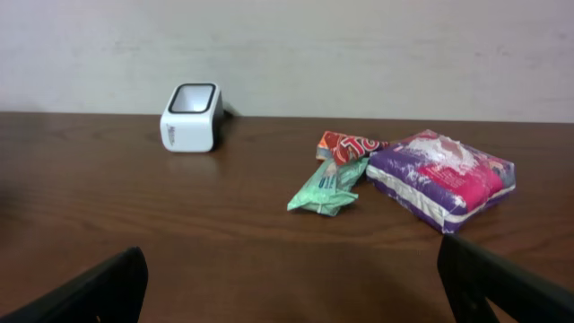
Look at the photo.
Query: So how far away from us is the point at 560,123 in this picture?
Result: 575 millimeters
Query: how much further is the point at 479,27 than the point at 239,289 from the cam
Result: 230 millimeters
Query: what depth is the point at 165,288 at
Result: 278 millimeters
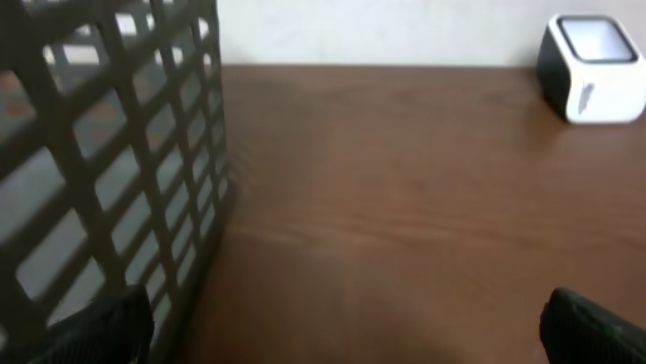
Query: So how far away from us is the point at 423,93 in this picture?
Result: 512 millimeters
Query: how much further is the point at 358,27 than the point at 33,72 from the cam
Result: 452 millimeters
Query: what depth is the point at 136,218 at
Result: 170 millimeters
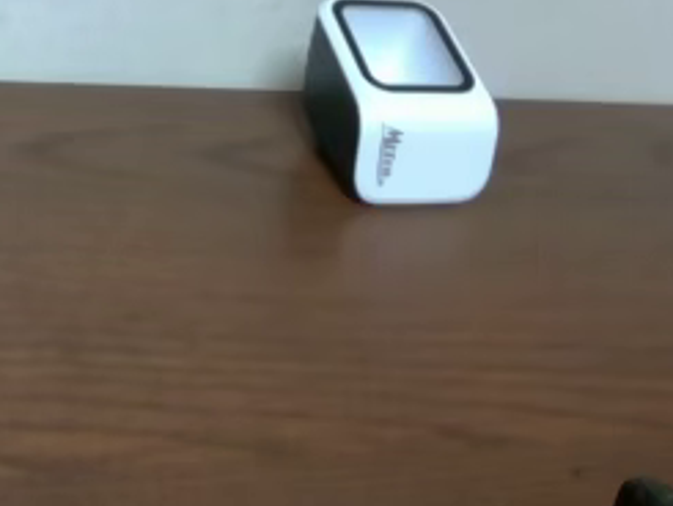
Query: So how far away from us is the point at 520,78 in this picture?
Result: 724 millimeters
Query: how much further is the point at 548,20 than the point at 487,207 from the cam
Result: 144 millimeters
Query: what depth is the point at 517,152 at
Result: 643 millimeters
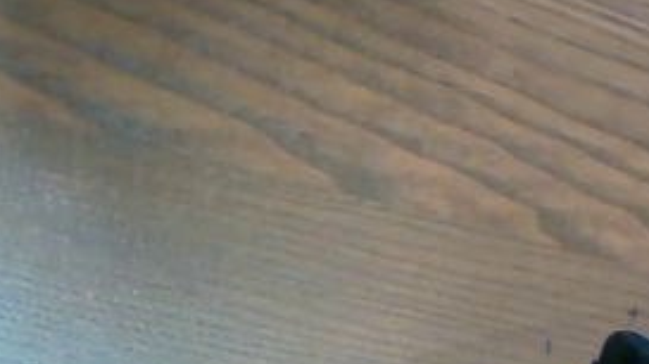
Query: So how far away from us is the point at 588,227 in this picture?
Result: 309 millimeters
Query: how much further is the point at 607,5 than the point at 98,319 from the cam
Result: 65 millimeters
Query: what depth is the point at 364,296 at
Result: 278 millimeters
